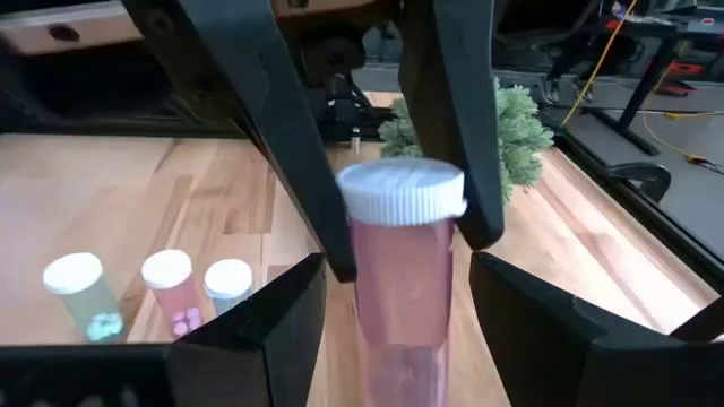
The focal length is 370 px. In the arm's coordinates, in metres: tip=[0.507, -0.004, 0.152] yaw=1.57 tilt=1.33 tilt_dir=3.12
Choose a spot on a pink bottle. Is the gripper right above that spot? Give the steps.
Pink bottle: pixel (398, 282)
Going straight down, the gripper lands at: (405, 266)
Offset right in the picture ≈ -0.005 m
Offset up in the picture ≈ -0.018 m
Picture right, in the arm's axes = (cos(yaw), sin(yaw)) = (cos(1.57), sin(1.57)) = (0.001, 1.000)
Picture up, in the arm's axes = (-sin(yaw), cos(yaw)) = (-1.000, 0.001)
Move = offset right × picture right + offset up × picture up = -0.005 × (0.001, 1.000) + (-0.018) × (-1.000, 0.001) = (0.018, -0.005) m
New position = tip + move = (0.507, -0.004) + (0.018, -0.005) = (0.525, -0.009) m
Length of the move = √(0.018² + (-0.005)²) = 0.019 m
Lined up (within 0.02 m)? 0.019 < 0.02, so yes
